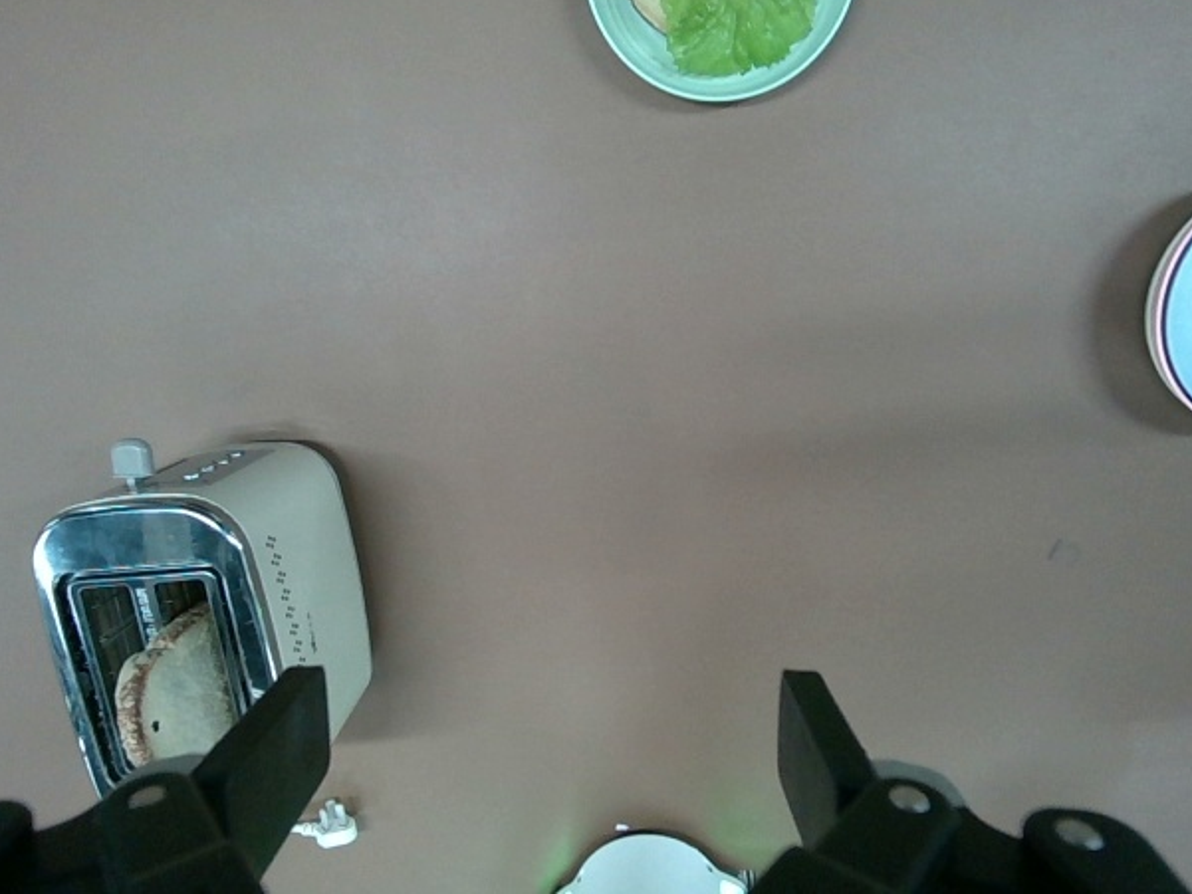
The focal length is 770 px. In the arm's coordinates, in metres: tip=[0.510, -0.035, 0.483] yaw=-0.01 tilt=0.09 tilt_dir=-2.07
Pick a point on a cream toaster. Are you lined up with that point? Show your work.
Cream toaster: at (231, 542)
Going straight down, the gripper lands at: (614, 402)
Offset right in the picture: about -0.245 m
Offset up in the picture: about -0.063 m
Picture right, in the arm's axes = (cos(yaw), sin(yaw)) = (cos(-0.01), sin(-0.01)) = (1.000, -0.010)
Picture up, in the arm's axes = (-sin(yaw), cos(yaw)) = (0.010, 1.000)
Move = offset right * picture right + offset up * picture up = -0.245 * (1.000, -0.010) + (-0.063) * (0.010, 1.000) = (-0.246, -0.061) m
New position = tip + move = (0.510, -0.035) + (-0.246, -0.061) = (0.264, -0.096) m
Distance to move = sqrt((-0.246)^2 + (-0.061)^2) = 0.253 m
Lined up (within 0.02 m)? 0.253 >= 0.02, so no
